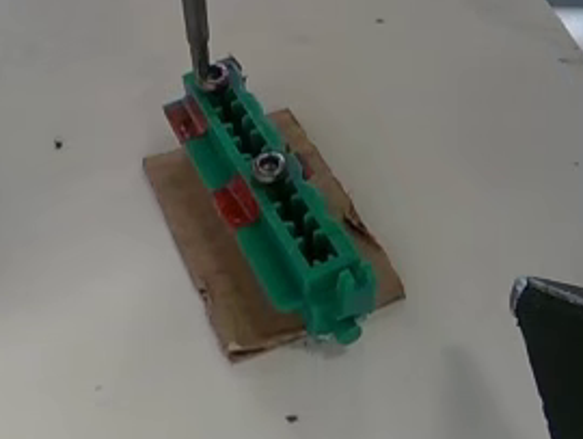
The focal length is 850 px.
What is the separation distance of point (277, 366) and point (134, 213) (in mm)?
36

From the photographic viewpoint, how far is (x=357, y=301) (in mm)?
116

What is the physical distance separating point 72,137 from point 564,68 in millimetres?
89

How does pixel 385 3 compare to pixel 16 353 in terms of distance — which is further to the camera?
pixel 385 3

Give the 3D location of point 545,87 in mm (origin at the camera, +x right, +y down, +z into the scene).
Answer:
(44, -23, 158)

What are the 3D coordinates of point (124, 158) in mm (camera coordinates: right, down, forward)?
(-30, -11, 147)

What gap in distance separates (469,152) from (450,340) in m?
0.036

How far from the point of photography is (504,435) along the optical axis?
0.391 feet

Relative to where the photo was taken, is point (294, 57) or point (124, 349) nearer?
point (124, 349)

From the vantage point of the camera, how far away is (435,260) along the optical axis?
0.136 m

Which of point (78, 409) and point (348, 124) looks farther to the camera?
point (348, 124)

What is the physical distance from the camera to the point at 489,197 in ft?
0.470

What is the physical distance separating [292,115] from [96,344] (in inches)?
2.09

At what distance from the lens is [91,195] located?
143 mm

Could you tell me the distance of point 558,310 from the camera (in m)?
0.094

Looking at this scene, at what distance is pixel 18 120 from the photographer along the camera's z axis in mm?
153

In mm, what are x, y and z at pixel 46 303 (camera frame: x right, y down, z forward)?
(-39, 13, 131)

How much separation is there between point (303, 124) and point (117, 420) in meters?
0.063

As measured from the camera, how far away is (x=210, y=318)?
12.6 centimetres

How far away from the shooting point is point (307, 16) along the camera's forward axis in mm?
170

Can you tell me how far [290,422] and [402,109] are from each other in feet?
0.206
